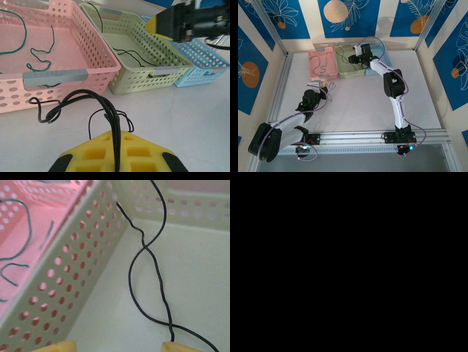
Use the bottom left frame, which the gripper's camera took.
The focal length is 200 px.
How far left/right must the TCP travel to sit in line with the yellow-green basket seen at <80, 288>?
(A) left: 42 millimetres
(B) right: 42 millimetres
(A) left: 42 millimetres
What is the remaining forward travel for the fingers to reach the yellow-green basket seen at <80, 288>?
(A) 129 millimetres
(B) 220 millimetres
(A) 129 millimetres
